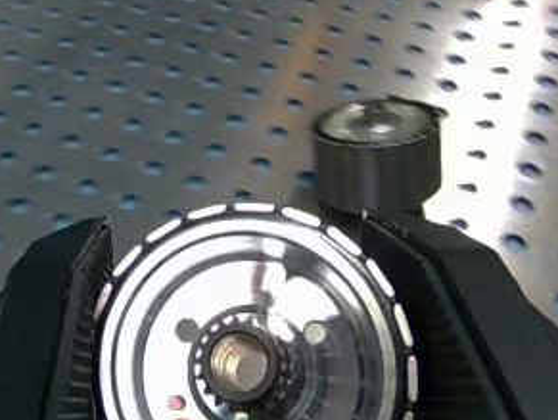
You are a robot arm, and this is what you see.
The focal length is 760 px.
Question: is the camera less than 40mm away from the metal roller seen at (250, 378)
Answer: No

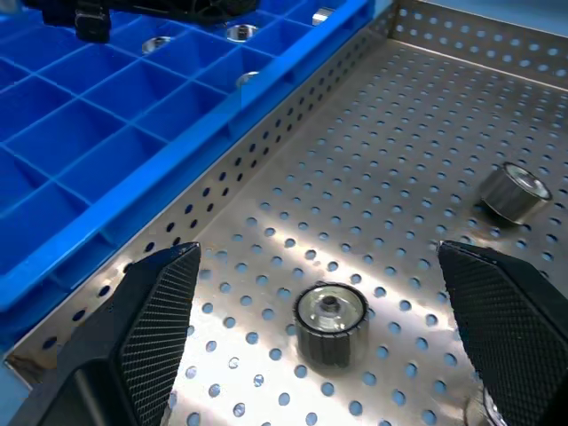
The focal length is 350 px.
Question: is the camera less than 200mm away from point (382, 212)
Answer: No

